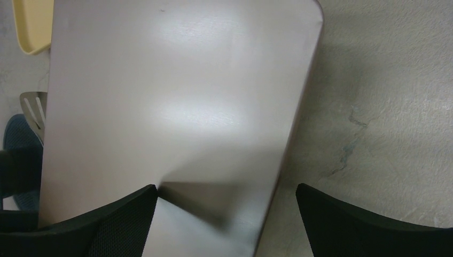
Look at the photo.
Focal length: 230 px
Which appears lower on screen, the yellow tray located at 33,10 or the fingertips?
In the shot, the fingertips appear lower than the yellow tray located at 33,10.
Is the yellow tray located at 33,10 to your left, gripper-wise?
yes
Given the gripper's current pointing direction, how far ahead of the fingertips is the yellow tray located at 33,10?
Looks like 26.2 cm.
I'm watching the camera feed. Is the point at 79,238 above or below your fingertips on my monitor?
The point at 79,238 appears below the fingertips in the 2D image.
